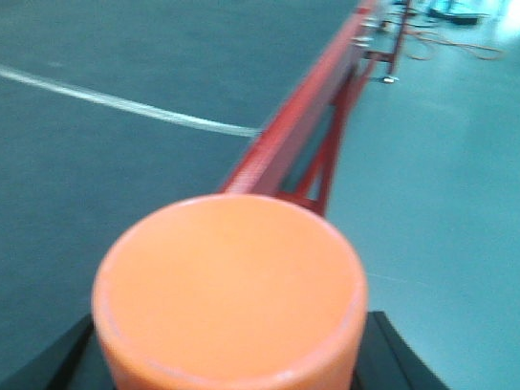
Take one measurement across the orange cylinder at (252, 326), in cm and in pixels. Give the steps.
True span ≈ 4.6 cm
Edges: (96, 326), (363, 326)
Span in the image = 363 − 96 = 267 px
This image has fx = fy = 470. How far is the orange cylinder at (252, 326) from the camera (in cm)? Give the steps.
Depth = focal length × true span ÷ span in the image = 470 × 4.6 ÷ 267 = 8.1 cm
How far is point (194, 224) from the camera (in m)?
0.101
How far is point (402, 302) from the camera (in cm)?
164.1
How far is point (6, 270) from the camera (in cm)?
46.7
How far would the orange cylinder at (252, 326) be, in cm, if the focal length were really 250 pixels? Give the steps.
Depth = focal length × true span ÷ span in the image = 250 × 4.6 ÷ 267 = 4.3 cm
